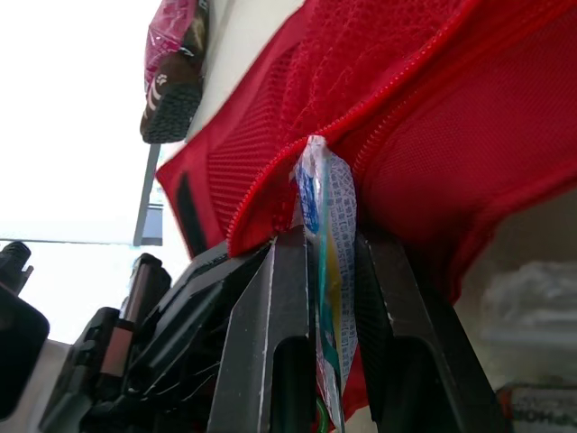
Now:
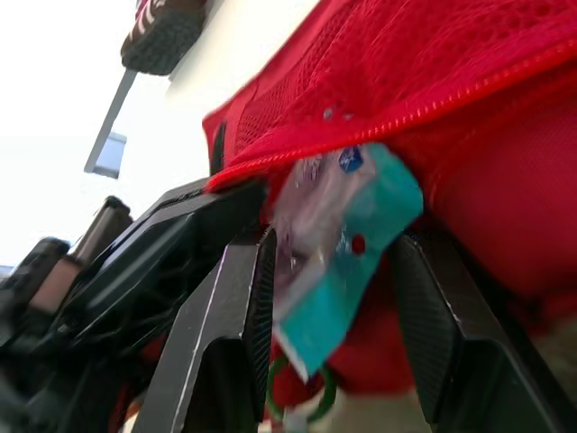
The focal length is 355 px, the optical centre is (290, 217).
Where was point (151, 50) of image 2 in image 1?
[164, 122]
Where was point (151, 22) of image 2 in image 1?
[158, 98]
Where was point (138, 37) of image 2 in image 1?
[151, 114]
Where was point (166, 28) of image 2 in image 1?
[172, 100]
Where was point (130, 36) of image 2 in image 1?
[144, 115]
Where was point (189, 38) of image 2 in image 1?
[193, 102]
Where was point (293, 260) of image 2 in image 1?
moved
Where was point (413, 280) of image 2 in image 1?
on the gripper
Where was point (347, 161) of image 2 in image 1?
moved
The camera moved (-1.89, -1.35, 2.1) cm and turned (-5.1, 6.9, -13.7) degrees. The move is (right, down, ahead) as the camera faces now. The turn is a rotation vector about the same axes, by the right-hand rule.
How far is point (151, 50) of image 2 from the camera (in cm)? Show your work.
Match in image 1: (164, 122)
Lens distortion: small
Without the rotation = (164, 122) rotated by (5.1, -6.9, 13.7) degrees = (142, 47)
Disparity in x = 142 − 151 = -9 px, too small to triangulate
Depth by eye ≈ 44.9 cm
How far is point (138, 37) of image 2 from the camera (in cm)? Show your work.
Match in image 1: (151, 114)
Lens distortion: small
Without the rotation = (151, 114) rotated by (5.1, -6.9, 13.7) degrees = (129, 34)
Disparity in x = 129 − 138 = -9 px, too small to triangulate
Depth by eye ≈ 43.2 cm
